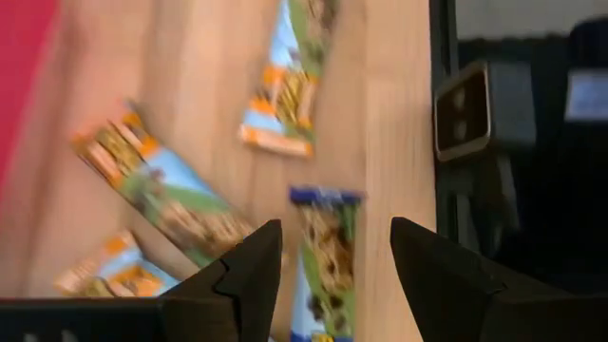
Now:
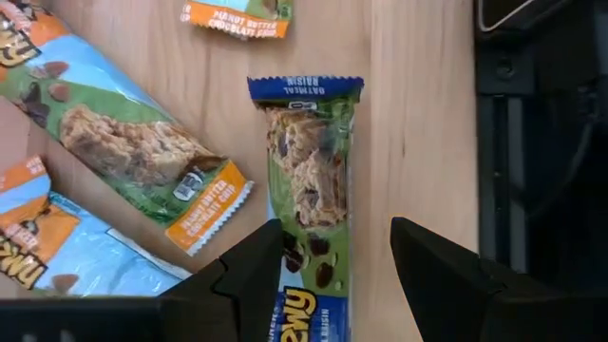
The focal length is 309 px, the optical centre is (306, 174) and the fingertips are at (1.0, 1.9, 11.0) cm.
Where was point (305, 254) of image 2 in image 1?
[326, 310]
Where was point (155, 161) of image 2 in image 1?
[221, 241]
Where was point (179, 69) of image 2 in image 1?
[232, 171]
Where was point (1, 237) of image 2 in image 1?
[109, 291]
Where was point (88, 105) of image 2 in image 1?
[177, 200]
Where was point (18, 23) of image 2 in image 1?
[133, 143]
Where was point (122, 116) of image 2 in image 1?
[199, 207]
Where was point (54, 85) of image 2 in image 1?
[153, 185]
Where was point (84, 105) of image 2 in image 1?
[174, 200]
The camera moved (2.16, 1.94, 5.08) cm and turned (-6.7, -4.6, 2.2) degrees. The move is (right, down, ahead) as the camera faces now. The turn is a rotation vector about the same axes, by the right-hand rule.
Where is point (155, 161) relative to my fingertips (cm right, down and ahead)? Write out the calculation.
Same point in image 1: (221, 241)
Lens distortion: small
With the camera's turn undone = (221, 241) rotated by (6.7, 4.6, -2.2) degrees = (250, 206)
Disparity in x = 250 − 155 = 95 px
Pixels from centre = 250 − 306 = -56 px
Depth = (focal length × move right − pixels from centre × move ahead) / disparity = (309 × 2.16 − (-56) × 5.08) / 95 = (667.44 − (-284.48)) / 95 = 951.92 / 95 = 10.0 cm
Right of the camera = (x − centre x) × depth / focal length = (155 − 306) × 10.0 / 309 = -4.9 cm
Down from the camera = (y − centre y) × depth / focal length = (161 − 174) × 10.0 / 309 = -0.4 cm
Offset = (right, down, depth) − fingertips = (-4.9, -0.4, 10.0) − (1.0, 1.9, 11.0) = (-5.9, -2.3, -1.0) cm
Would closing now pinch that exact spot? no
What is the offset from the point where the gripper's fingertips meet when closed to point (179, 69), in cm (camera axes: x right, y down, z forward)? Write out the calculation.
Same point in image 1: (232, 171)
Lens distortion: small
With the camera's turn undone = (232, 171) rotated by (6.7, 4.6, -2.2) degrees = (257, 137)
Disparity in x = 257 − 179 = 78 px
Pixels from centre = 257 − 306 = -49 px
Depth = (focal length × move right − pixels from centre × move ahead) / disparity = (309 × 2.16 − (-49) × 5.08) / 78 = (667.44 − (-248.92)) / 78 = 916.36 / 78 = 11.7 cm
Right of the camera = (x − centre x) × depth / focal length = (179 − 306) × 11.7 / 309 = -4.8 cm
Down from the camera = (y − centre y) × depth / focal length = (69 − 174) × 11.7 / 309 = -4.0 cm
Offset = (right, down, depth) − fingertips = (-4.8, -4.0, 11.7) − (1.0, 1.9, 11.0) = (-5.8, -5.9, 0.7) cm
Would closing now pinch that exact spot? no
